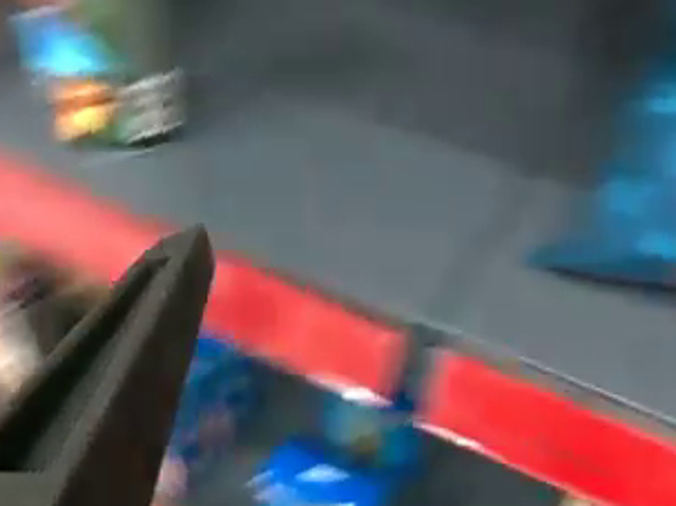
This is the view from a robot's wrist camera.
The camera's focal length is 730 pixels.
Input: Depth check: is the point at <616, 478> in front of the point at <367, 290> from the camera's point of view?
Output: Yes.
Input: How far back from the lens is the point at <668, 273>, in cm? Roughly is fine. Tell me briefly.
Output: Approximately 30 centimetres.
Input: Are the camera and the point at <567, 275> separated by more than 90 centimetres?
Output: No.
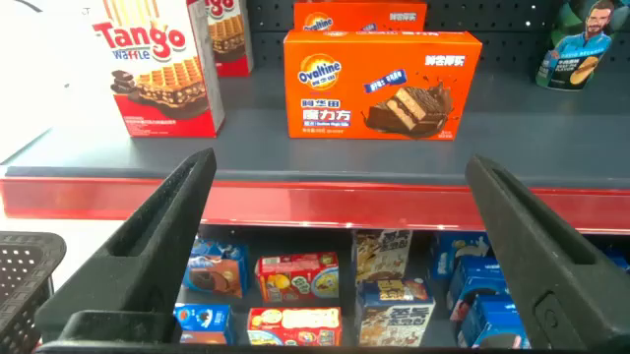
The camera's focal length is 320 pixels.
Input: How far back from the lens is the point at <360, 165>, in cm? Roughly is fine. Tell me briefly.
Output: Approximately 30 centimetres.
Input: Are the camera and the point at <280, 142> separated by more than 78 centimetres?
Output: No.
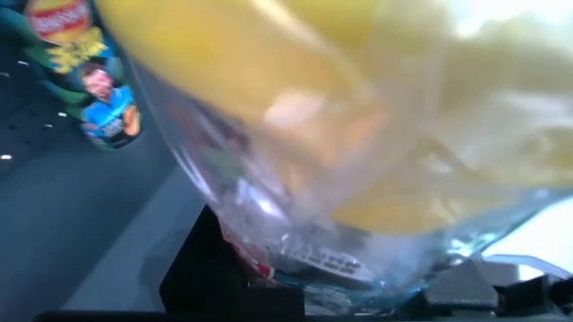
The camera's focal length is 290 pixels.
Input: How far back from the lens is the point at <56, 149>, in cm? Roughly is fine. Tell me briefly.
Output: Approximately 33 centimetres.
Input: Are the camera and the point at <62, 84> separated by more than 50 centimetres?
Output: No.
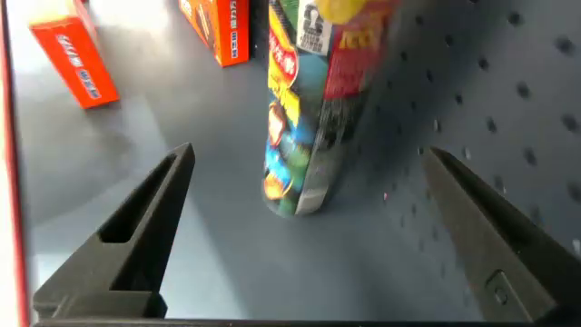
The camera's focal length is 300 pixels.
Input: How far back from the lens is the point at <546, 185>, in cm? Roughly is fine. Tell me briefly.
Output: Approximately 14 centimetres.
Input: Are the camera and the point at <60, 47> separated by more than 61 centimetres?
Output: No.
